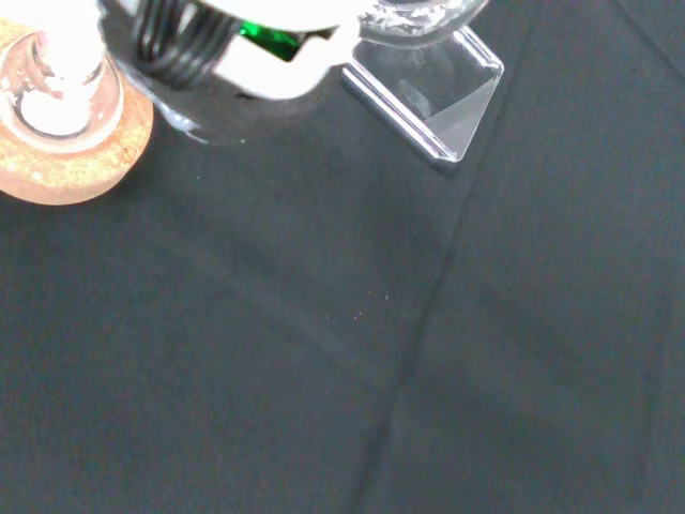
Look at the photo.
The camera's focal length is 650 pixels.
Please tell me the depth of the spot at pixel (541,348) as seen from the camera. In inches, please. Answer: 17.2
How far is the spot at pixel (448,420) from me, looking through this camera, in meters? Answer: 0.385
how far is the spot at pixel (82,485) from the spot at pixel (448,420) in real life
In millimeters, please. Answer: 203
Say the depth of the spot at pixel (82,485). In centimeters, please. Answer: 27.5
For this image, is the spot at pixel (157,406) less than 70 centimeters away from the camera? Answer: Yes.
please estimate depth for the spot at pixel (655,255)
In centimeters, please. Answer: 52.8
